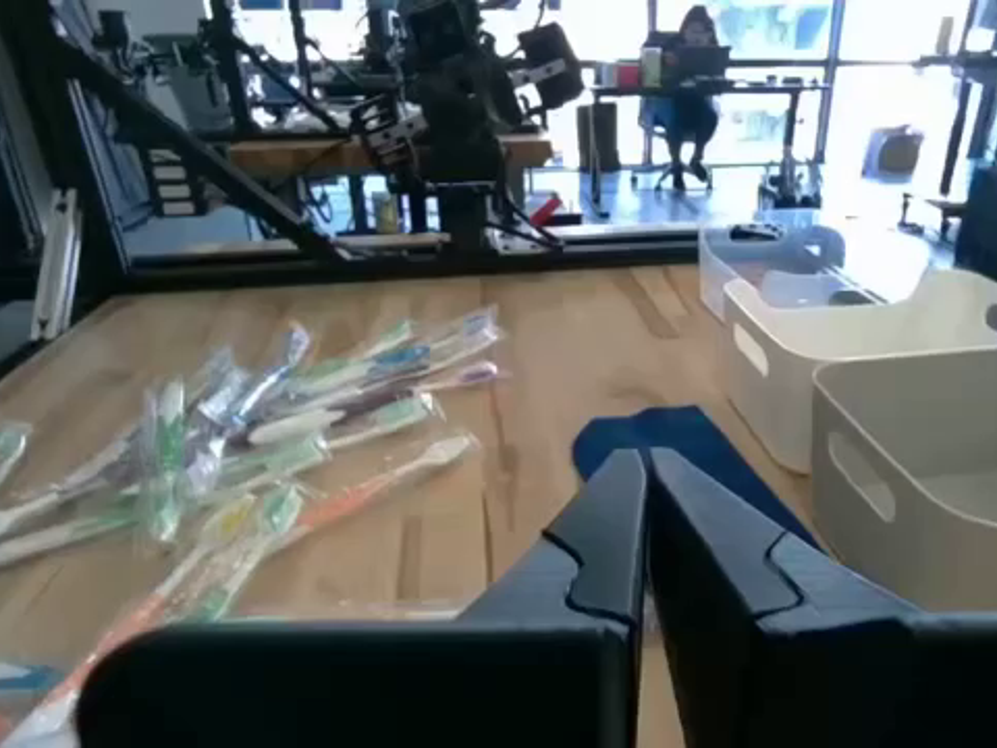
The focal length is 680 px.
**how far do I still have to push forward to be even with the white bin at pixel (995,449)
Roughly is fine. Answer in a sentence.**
In the gripper's forward direction, the gap from the tips to the white bin at pixel (995,449) measures 26cm.

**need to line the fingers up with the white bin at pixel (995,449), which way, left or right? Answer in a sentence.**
To line up with the white bin at pixel (995,449), the gripper must shift right.

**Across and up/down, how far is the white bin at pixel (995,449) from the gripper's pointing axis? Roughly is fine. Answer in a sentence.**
The sideways and vertical offset from the gripper's axis to the white bin at pixel (995,449) is 23cm to the right and 13cm down.

